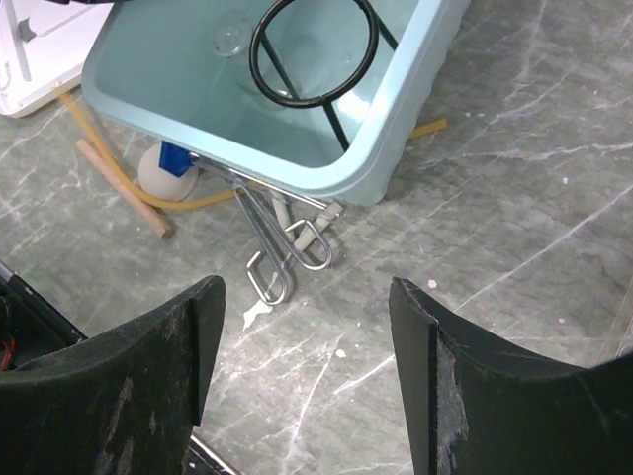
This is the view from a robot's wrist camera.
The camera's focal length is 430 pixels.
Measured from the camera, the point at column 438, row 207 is 35 centimetres away.
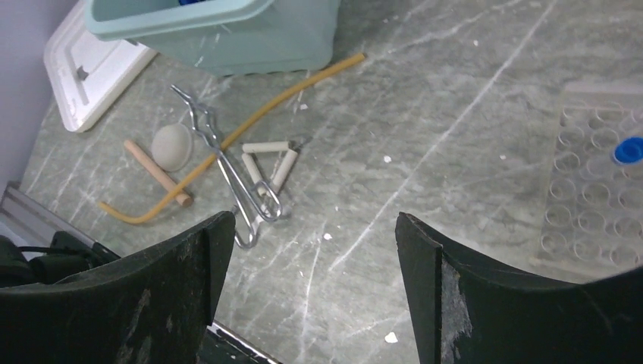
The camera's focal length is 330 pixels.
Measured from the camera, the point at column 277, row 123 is 37 centimetres away.
